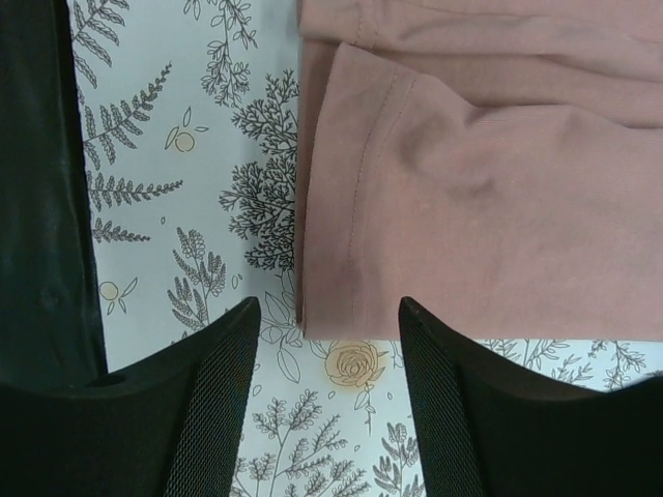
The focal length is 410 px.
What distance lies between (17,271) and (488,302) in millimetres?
209

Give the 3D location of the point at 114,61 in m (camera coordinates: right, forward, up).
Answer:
(-0.080, 0.148, 0.070)

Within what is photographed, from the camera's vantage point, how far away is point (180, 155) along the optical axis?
0.526 feet

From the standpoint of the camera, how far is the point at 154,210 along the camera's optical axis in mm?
166

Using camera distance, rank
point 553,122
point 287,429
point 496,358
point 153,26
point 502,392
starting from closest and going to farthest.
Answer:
point 502,392, point 496,358, point 153,26, point 553,122, point 287,429

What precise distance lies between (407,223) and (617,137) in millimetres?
98

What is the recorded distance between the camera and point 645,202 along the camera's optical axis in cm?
18.5

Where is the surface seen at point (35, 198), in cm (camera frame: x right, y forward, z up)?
(-11.8, 16.0, 2.2)

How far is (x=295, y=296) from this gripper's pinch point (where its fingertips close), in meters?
0.036

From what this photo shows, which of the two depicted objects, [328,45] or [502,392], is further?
[328,45]

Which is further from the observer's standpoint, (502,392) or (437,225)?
(437,225)

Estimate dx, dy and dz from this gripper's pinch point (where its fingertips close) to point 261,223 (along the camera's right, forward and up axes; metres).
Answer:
(-0.028, 0.022, 0.032)

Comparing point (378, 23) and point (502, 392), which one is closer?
point (502, 392)

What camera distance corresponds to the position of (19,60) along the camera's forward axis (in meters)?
0.145

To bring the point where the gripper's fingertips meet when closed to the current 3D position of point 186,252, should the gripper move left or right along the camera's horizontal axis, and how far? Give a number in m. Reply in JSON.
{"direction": "left", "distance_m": 0.060}

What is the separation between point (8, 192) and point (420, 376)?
16.9 cm

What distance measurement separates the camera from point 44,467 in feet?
0.146

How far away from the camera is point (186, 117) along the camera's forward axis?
156 millimetres

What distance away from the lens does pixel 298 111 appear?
158mm

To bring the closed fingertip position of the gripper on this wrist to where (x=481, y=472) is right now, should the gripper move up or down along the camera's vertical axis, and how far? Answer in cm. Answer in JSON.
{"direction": "down", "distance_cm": 1.8}

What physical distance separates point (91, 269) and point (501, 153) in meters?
0.181

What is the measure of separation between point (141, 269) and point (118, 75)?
7.7 cm

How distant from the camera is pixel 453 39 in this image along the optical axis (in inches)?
6.13

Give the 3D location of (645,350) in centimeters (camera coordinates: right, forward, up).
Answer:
(16.6, 21.2, -5.1)

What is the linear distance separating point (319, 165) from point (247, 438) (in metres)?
0.141

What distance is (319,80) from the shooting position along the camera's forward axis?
6.08 inches

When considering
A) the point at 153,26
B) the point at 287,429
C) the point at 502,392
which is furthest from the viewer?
the point at 287,429
